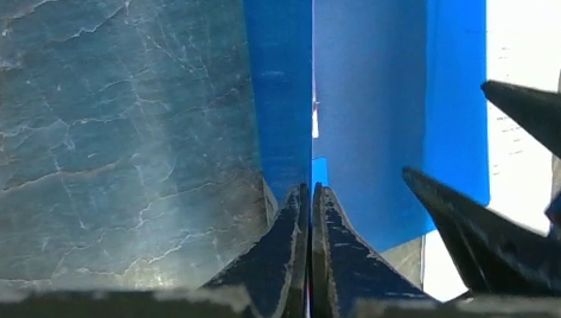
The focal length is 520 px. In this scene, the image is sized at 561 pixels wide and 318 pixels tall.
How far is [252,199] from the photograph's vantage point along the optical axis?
0.360 metres

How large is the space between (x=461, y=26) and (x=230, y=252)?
28.1 centimetres

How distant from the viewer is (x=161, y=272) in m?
0.334

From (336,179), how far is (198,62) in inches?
5.66

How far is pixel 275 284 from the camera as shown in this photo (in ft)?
0.254

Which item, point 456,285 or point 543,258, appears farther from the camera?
point 456,285

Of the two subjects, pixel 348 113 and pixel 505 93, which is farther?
pixel 348 113

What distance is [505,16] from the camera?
482mm

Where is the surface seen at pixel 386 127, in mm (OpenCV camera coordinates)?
(87, -26, 417)

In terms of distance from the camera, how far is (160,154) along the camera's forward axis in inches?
12.55

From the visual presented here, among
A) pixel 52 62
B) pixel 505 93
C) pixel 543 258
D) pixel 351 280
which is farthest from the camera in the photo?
pixel 505 93

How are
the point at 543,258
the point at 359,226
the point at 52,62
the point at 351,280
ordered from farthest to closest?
1. the point at 359,226
2. the point at 52,62
3. the point at 543,258
4. the point at 351,280

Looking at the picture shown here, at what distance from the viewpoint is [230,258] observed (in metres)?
0.361

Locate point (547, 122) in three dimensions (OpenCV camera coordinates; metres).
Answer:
(0.157, -0.021, 0.289)

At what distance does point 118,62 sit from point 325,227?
8.86 inches

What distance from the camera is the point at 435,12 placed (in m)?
0.423

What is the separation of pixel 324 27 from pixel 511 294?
0.215m

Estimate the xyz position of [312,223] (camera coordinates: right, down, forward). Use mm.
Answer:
(7, 13, 108)

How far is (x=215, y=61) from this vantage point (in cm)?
32.6

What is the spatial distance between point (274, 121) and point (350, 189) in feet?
0.333

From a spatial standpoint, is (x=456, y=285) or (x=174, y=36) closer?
(x=174, y=36)

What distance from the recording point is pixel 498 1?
47.2cm

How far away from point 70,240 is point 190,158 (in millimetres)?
82
